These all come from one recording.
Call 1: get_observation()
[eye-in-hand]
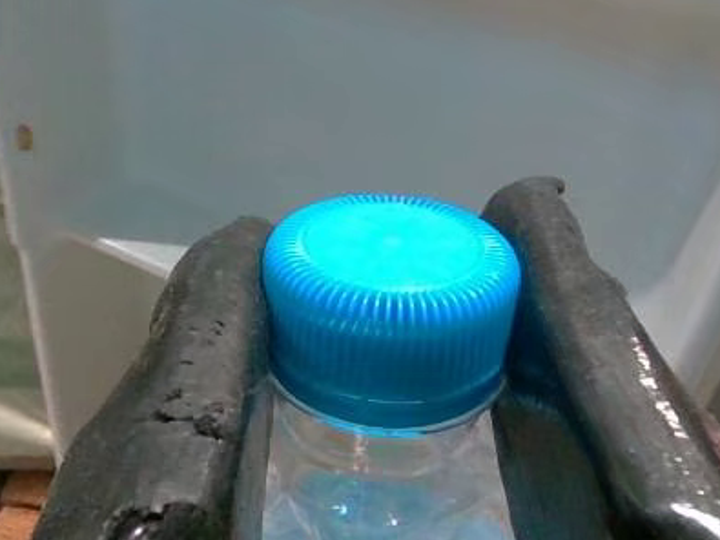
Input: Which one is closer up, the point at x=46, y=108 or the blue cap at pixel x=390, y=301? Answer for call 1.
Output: the blue cap at pixel x=390, y=301
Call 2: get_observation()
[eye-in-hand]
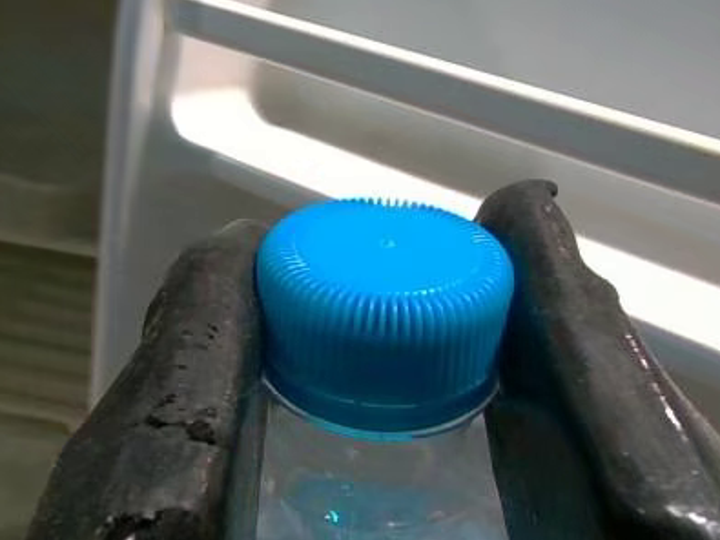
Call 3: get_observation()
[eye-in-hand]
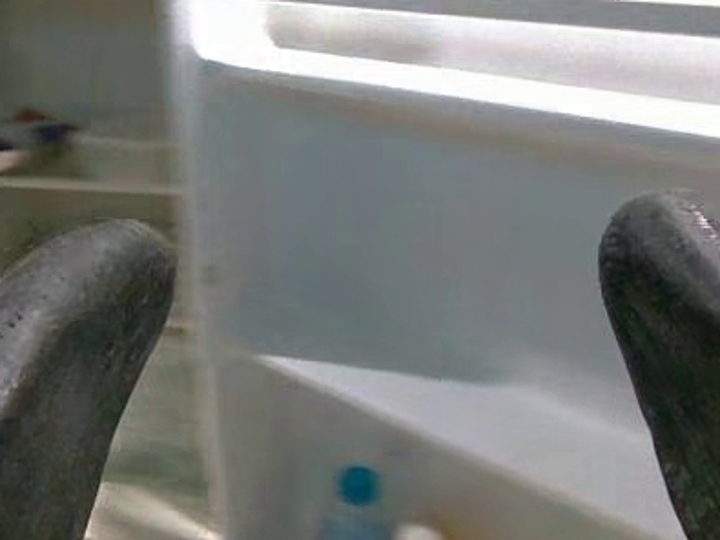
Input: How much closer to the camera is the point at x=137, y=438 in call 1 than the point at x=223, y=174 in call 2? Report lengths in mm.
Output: 202 mm
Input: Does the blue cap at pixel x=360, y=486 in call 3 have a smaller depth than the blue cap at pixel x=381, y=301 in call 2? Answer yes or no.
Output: no
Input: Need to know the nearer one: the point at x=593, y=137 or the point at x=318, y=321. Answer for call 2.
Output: the point at x=318, y=321
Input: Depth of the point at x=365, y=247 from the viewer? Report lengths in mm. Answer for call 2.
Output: 82 mm
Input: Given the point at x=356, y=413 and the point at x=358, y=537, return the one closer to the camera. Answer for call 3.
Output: the point at x=356, y=413
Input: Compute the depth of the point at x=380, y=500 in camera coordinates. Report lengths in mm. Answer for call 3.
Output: 567 mm
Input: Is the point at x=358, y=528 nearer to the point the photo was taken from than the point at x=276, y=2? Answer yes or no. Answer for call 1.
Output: yes
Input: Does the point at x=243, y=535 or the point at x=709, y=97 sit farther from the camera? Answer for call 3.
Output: the point at x=243, y=535
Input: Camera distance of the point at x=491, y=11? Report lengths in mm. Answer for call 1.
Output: 283 mm
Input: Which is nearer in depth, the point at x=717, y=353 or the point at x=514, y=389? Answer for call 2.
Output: the point at x=514, y=389
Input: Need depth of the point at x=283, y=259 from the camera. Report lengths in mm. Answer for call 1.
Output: 82 mm
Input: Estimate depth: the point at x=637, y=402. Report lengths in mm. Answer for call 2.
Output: 63 mm
